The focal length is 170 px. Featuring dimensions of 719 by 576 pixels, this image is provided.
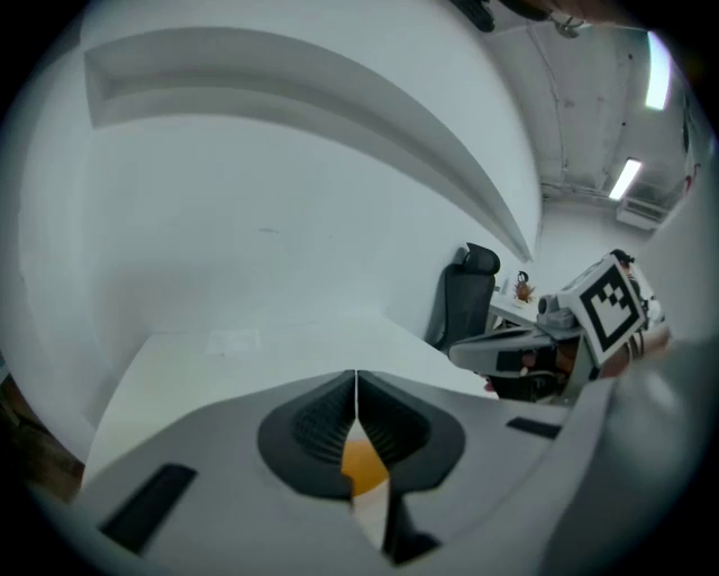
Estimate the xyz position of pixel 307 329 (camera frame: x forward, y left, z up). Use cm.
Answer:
(49.1, 15.5, -12.4)

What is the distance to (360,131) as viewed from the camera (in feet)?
1.335

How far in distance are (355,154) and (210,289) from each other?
21.43 inches

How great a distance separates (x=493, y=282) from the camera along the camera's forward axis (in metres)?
0.995

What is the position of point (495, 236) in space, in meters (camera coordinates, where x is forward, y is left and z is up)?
(1.233, -1.220, 0.457)

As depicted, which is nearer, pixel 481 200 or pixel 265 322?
pixel 265 322

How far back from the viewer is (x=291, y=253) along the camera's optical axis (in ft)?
1.413

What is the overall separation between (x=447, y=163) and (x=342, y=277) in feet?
2.300

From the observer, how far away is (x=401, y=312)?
76.7 centimetres

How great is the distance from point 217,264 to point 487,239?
158.9cm

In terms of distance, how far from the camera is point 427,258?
29.45 inches

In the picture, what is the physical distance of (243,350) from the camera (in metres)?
0.345

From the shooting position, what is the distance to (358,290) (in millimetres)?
594

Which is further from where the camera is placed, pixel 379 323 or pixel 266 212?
pixel 379 323

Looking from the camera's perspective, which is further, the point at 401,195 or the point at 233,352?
the point at 401,195

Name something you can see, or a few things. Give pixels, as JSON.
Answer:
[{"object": "food", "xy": [363, 465]}]

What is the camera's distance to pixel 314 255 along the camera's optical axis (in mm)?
468

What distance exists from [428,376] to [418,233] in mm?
539
